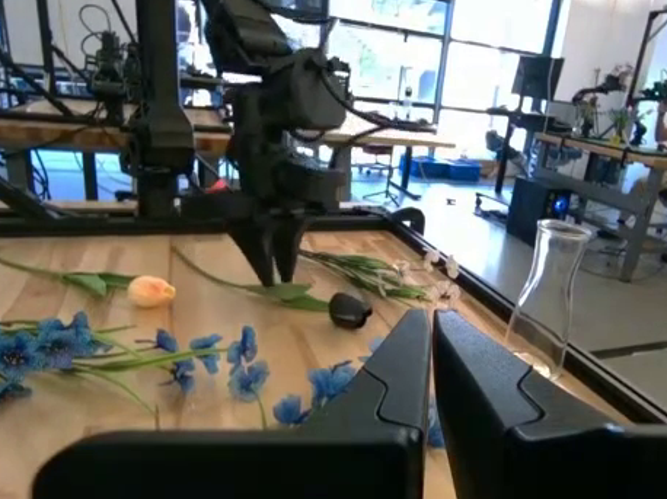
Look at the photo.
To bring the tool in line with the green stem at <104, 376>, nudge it left.
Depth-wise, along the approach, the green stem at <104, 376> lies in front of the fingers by 21.3 centimetres.
